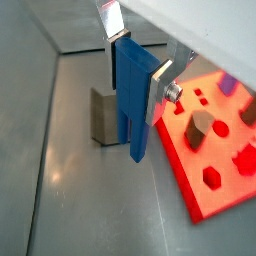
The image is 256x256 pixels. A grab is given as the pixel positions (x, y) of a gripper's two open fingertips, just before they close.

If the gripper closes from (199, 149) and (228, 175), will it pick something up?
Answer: No

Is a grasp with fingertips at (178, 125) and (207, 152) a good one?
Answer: Yes

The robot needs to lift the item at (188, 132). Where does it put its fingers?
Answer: [[181, 121], [210, 142]]

